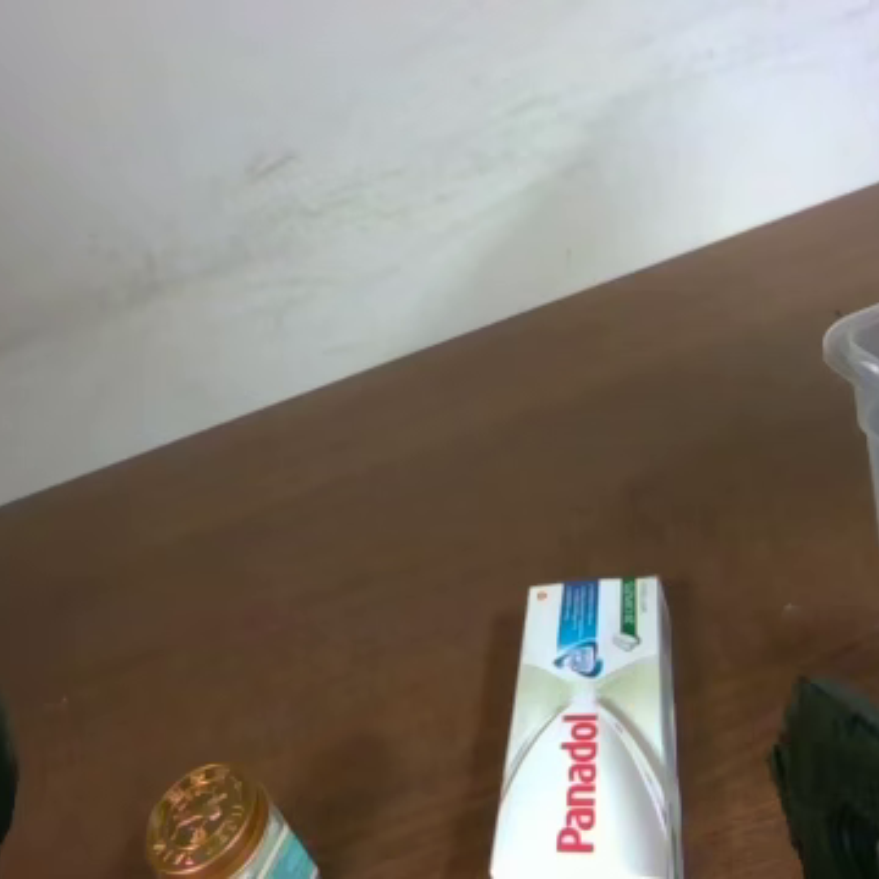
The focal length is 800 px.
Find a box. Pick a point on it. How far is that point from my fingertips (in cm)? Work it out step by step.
Where the fingertips would meet: pixel (393, 722), depth ≈ 9.5 cm
Box: pixel (587, 802), depth ≈ 23.4 cm
Ahead = object depth - fingertip depth = 23.4 - 9.5 = 13.9 cm
Right of the fingertips ≈ 5.6 cm
Down from the fingertips ≈ 7.3 cm
Straight-line distance = sqrt(ahead^2 + right^2 + down^2) = sqrt(13.9^2 + 5.6^2 + 7.3^2) = 16.7 cm
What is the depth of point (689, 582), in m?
0.330
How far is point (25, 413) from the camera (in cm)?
62.5
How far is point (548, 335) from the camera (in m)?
0.572
